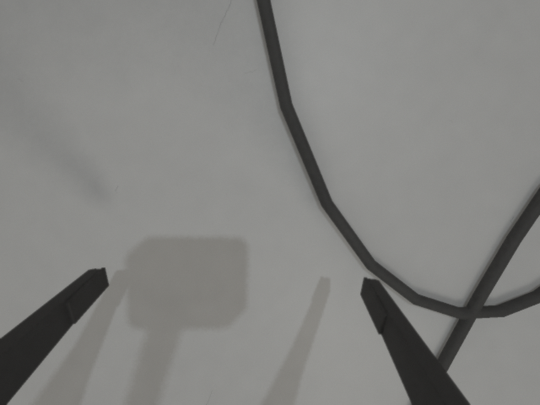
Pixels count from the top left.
Along the approach direction, how far is the spot at pixel (39, 13) past the fingertips (centimetres)?
about 4.8 cm
The spot at pixel (39, 13): lateral and vertical shift needed to align the TCP (centimetres)?
left: 8.0 cm; up: 9.2 cm
State whether the spot at pixel (200, 51) appears left or right of the gripper.
left
Are my finger tips less than 5 cm off from the spot at pixel (213, 359)?
nope
